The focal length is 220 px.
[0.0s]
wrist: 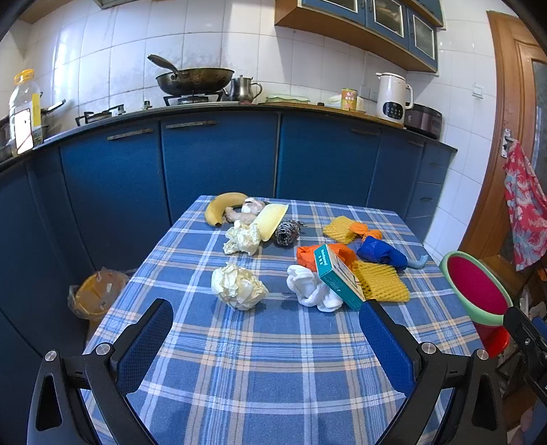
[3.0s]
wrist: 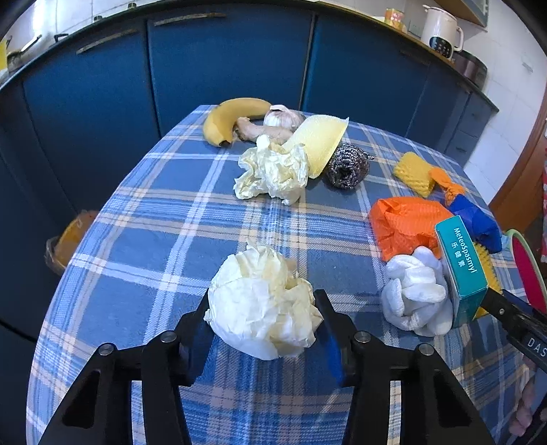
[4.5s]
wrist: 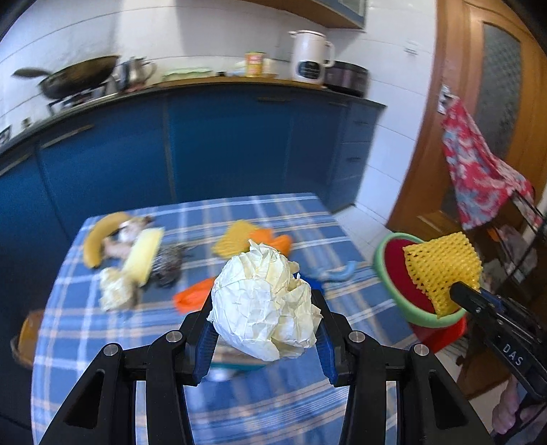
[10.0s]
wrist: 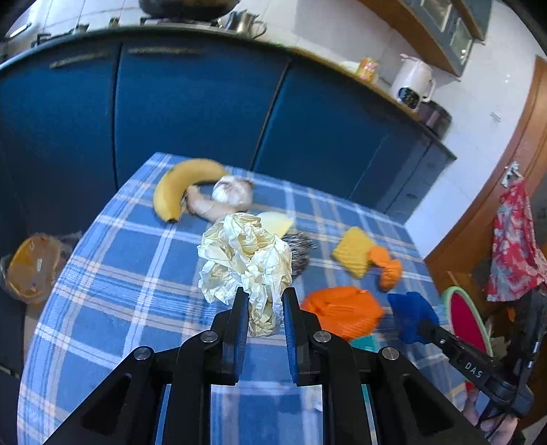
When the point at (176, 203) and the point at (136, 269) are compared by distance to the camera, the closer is the point at (136, 269).
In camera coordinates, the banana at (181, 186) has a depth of 10.5 in.
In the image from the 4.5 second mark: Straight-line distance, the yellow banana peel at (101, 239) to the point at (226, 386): 12.6 in.
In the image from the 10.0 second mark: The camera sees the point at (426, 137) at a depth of 31.7 in.
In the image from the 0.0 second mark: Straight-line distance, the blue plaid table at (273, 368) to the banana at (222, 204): 14.1 in.
